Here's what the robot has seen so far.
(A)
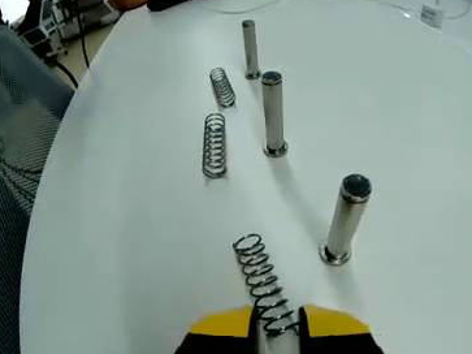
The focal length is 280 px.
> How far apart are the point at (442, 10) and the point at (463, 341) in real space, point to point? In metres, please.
0.50
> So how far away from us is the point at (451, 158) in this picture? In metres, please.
0.16
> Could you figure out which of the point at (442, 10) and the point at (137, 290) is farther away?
point at (442, 10)
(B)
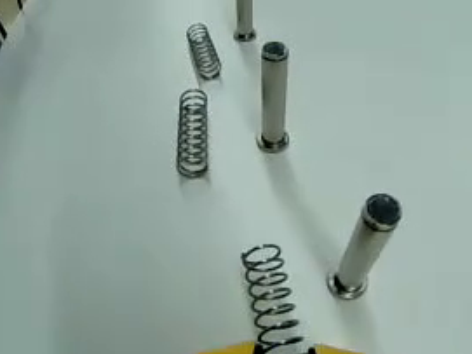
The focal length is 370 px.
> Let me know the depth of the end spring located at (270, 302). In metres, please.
0.14
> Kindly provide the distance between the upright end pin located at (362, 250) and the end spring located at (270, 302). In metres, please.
0.05
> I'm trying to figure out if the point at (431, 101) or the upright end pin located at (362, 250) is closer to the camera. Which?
upright end pin located at (362, 250)
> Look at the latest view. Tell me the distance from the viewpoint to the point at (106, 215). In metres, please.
0.17
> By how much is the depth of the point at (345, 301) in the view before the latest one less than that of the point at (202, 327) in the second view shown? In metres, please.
0.02
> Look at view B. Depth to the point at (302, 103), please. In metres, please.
0.21
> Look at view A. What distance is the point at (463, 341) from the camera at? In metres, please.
0.08
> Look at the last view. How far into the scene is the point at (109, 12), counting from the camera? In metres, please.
0.31
